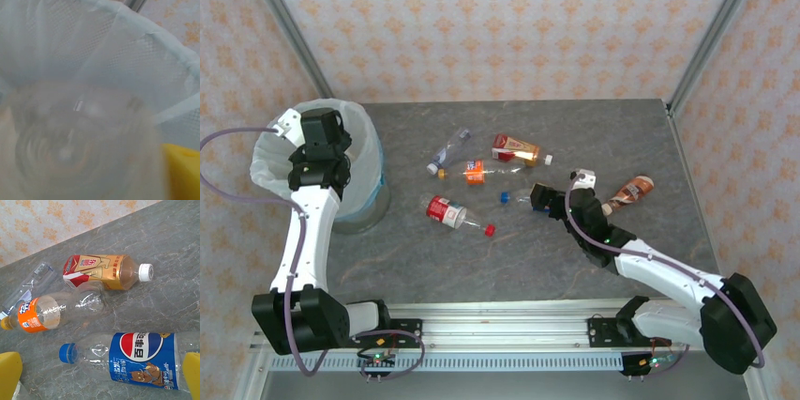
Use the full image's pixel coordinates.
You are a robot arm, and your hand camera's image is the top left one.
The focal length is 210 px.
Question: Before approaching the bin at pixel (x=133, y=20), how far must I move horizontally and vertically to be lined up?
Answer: 5.1 cm right and 3.6 cm up should do it.

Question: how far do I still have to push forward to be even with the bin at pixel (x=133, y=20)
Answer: Approx. 11.8 cm.

